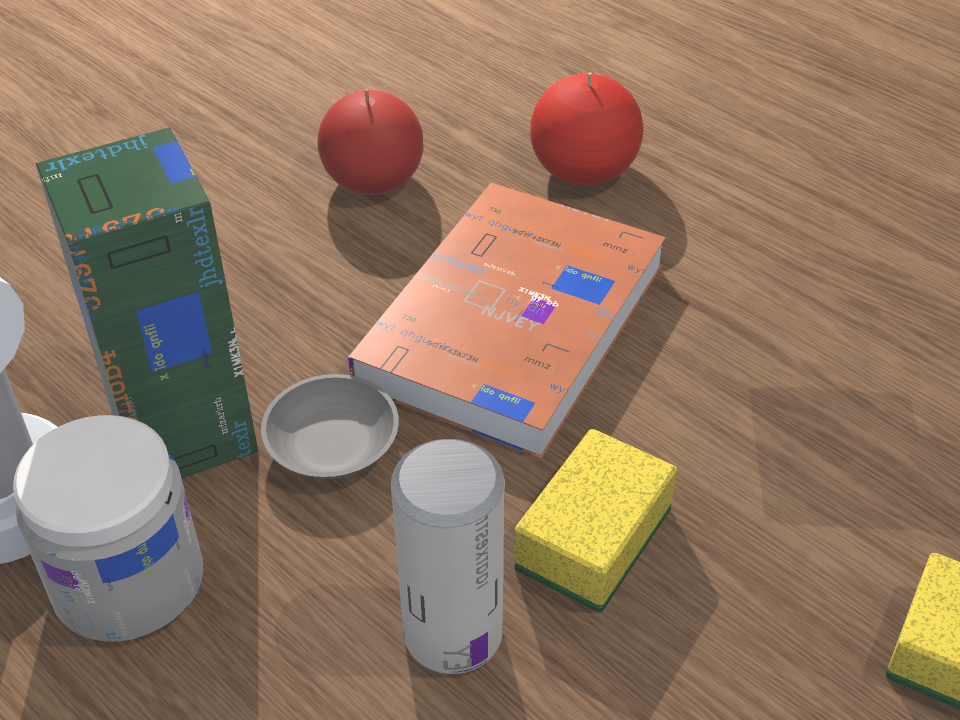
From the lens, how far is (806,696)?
0.682 metres

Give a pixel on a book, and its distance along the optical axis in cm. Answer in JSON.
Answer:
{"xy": [510, 317], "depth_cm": 84.3}

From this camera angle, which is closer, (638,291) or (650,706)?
(650,706)

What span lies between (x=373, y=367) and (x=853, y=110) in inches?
18.65

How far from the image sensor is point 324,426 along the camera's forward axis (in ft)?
2.655

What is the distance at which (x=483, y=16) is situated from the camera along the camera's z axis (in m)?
1.147

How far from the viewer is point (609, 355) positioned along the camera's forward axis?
856 millimetres

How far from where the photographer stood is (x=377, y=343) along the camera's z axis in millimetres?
827

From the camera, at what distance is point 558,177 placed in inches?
37.87

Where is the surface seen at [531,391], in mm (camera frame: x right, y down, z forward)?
(31, 19, 797)

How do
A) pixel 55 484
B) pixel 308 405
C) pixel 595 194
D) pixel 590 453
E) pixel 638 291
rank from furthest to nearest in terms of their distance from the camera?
1. pixel 595 194
2. pixel 638 291
3. pixel 308 405
4. pixel 590 453
5. pixel 55 484

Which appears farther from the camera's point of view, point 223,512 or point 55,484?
point 223,512

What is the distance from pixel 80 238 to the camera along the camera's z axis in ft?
2.109

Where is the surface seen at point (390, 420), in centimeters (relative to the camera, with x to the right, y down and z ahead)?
(-5.4, 3.7, 79.8)

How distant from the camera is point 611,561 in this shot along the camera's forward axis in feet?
2.284

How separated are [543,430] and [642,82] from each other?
16.02 inches

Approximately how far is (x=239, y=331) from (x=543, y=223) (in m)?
0.219

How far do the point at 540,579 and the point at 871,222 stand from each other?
0.398 metres

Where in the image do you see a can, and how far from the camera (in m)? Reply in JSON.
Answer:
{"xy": [450, 553], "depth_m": 0.612}
